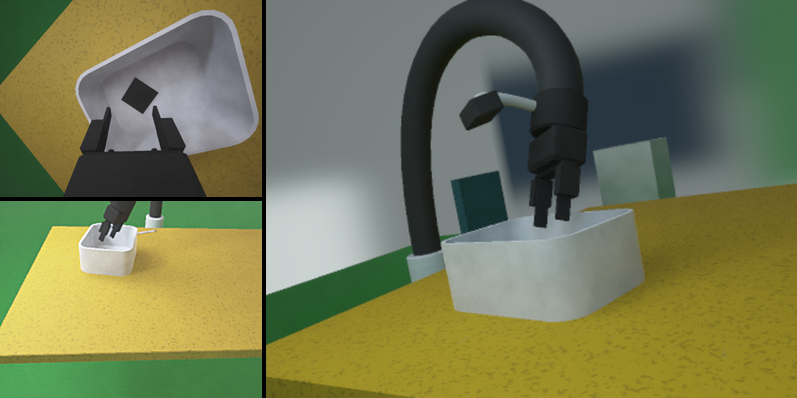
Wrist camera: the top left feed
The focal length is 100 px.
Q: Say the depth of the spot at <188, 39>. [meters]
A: Roughly 0.182 m
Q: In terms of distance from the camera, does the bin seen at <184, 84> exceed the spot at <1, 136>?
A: No
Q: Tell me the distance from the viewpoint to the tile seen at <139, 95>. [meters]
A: Roughly 0.229 m
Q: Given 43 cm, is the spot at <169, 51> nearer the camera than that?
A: Yes
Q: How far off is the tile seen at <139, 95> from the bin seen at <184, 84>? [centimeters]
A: Roughly 9.6 cm
